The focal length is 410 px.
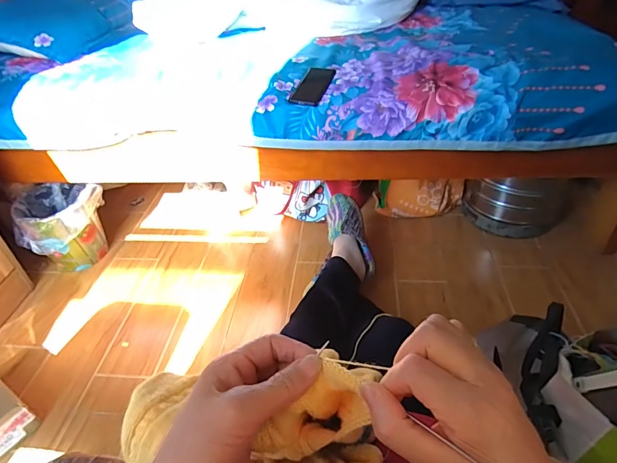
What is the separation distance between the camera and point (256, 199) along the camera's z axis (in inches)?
59.27

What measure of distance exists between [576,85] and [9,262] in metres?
1.57

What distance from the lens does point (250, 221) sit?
4.939ft

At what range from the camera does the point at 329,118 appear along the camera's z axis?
39.91 inches

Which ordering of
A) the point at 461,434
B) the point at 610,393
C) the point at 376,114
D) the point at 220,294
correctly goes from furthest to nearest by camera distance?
the point at 220,294 → the point at 376,114 → the point at 610,393 → the point at 461,434

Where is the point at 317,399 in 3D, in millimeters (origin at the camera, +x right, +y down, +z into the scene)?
(6, 113, 274)

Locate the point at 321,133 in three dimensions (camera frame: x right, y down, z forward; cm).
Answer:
(3.4, -24.7, 102.9)

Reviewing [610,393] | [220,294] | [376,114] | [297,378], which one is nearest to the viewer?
[297,378]

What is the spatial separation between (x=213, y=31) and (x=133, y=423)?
59.66 inches

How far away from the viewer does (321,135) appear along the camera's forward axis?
1.03 meters

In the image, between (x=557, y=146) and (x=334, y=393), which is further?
(x=557, y=146)

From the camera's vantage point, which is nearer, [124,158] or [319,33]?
[124,158]

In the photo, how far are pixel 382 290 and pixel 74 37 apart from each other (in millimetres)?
1387

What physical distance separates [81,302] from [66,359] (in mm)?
207

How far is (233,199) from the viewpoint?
154.0cm

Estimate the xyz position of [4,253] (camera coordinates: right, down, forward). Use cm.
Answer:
(-87.6, 6.4, 118.1)

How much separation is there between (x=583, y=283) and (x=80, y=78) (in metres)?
1.58

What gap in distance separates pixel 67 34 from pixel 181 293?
3.381 feet

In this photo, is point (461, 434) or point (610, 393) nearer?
point (461, 434)

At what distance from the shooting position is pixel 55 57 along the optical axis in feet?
4.38

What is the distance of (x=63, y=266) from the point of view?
4.338ft

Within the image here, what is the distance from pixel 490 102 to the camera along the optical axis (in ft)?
3.13

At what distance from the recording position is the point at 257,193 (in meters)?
1.49
